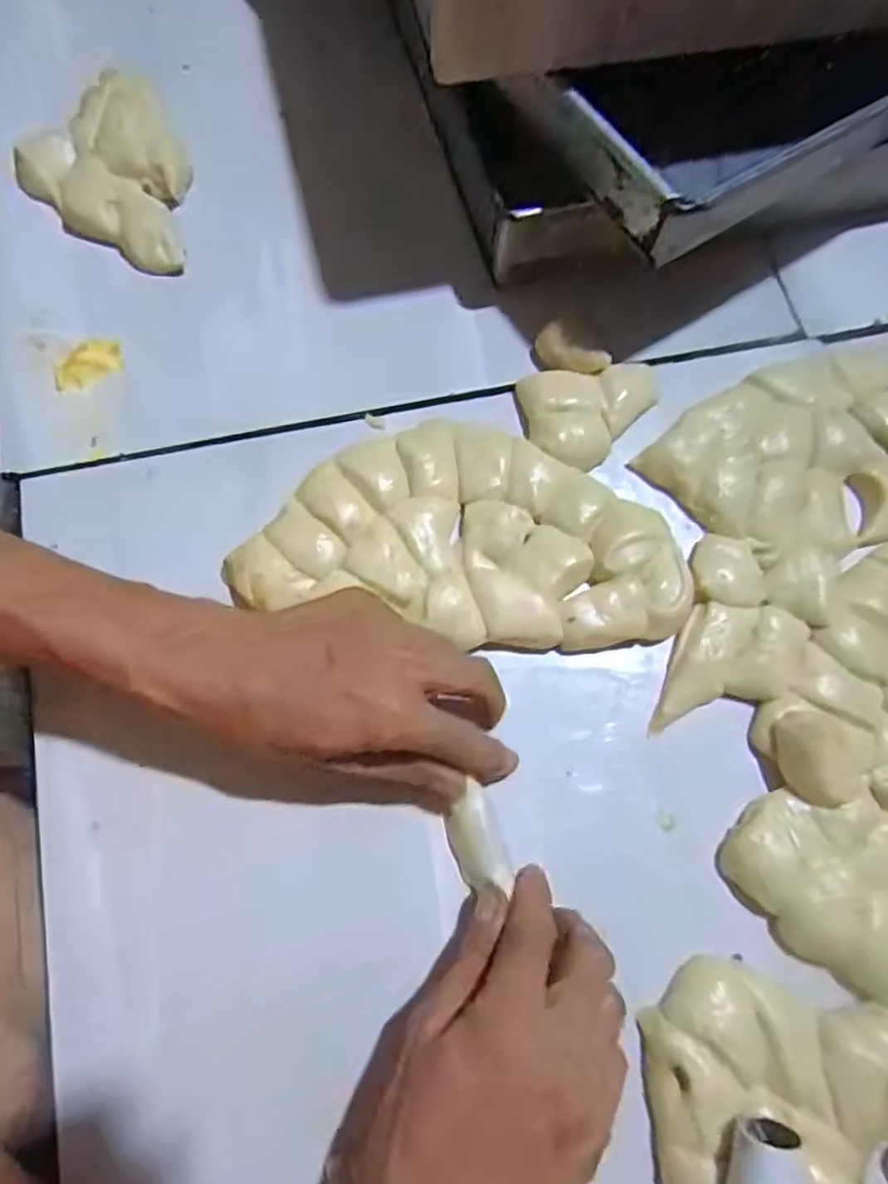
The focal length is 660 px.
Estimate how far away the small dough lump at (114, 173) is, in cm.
41.7
